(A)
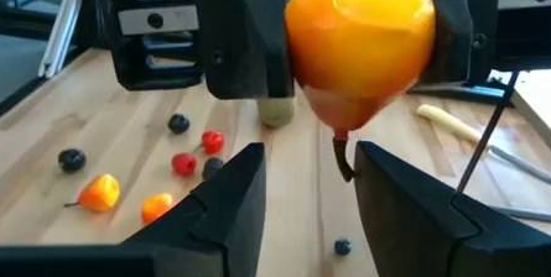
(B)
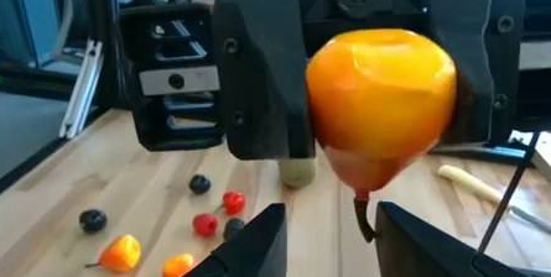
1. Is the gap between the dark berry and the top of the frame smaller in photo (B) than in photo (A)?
no
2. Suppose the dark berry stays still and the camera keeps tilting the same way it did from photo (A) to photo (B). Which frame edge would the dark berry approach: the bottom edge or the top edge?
the bottom edge
